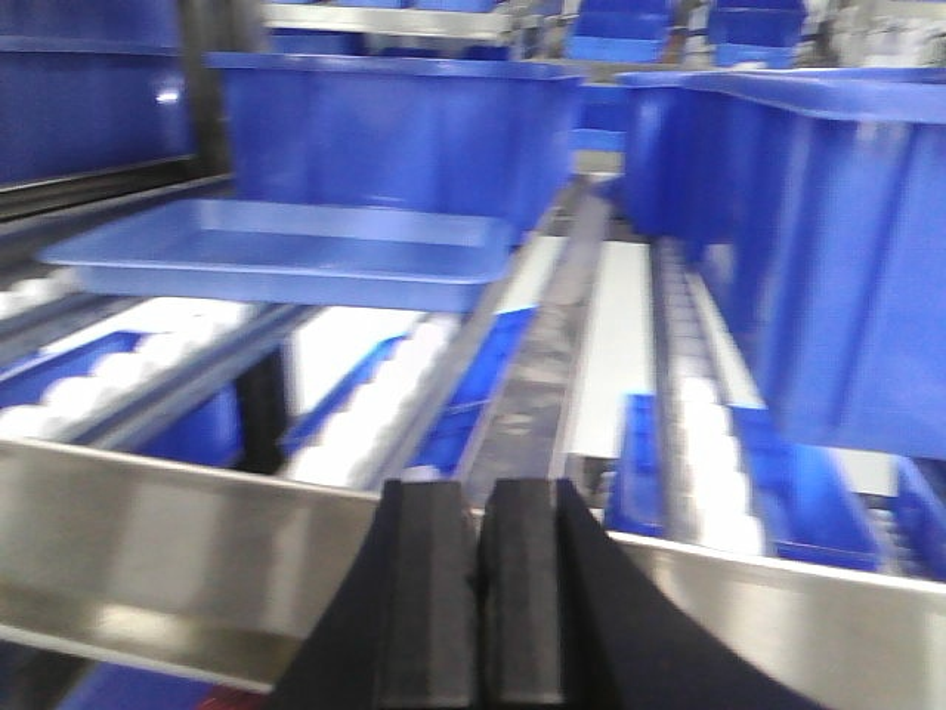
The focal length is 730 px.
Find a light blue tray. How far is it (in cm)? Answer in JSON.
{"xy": [283, 252], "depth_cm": 64.9}
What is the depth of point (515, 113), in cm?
67.8
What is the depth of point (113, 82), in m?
0.863
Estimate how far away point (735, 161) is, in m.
0.494
